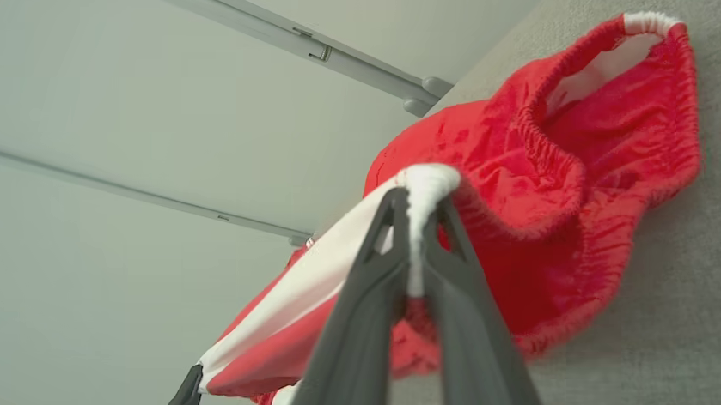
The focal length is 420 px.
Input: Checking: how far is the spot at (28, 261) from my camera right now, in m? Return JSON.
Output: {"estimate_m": 1.267}
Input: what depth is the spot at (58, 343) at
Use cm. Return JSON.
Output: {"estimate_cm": 126.7}
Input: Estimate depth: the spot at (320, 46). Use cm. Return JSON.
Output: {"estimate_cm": 72.6}
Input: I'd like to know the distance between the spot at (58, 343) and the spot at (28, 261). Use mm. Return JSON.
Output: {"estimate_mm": 242}
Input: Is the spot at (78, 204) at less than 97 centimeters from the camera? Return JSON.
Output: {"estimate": false}
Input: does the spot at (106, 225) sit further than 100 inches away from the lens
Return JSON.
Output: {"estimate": false}
